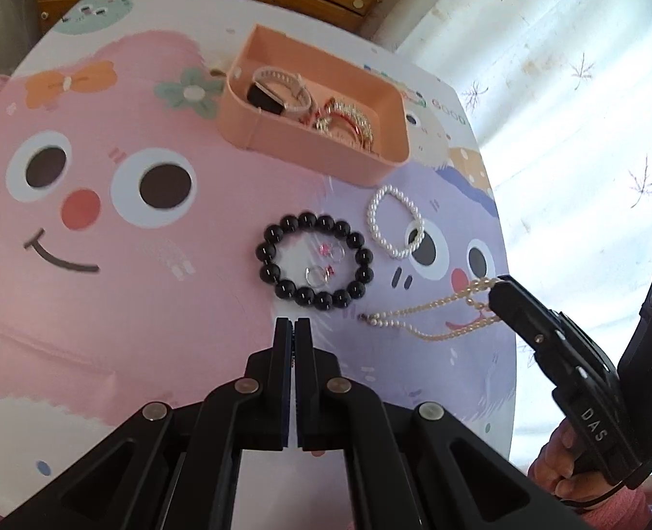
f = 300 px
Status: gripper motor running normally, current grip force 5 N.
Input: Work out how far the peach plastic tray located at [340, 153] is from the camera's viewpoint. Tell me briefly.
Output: About 9 inches.
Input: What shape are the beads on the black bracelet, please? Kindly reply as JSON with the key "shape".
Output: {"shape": "round"}
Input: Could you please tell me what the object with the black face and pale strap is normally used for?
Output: Telling the time
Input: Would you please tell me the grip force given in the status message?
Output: The grip force given is 5 N.
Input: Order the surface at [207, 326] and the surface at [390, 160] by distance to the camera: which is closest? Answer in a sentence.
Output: The surface at [207, 326] is the nearer one.
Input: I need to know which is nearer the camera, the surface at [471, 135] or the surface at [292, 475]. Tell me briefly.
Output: the surface at [292, 475]
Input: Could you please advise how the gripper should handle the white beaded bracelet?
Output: Grip it gently by a few beads and lift it slowly so that the string isn't strained.
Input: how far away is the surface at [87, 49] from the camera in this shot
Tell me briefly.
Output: About 7 inches.
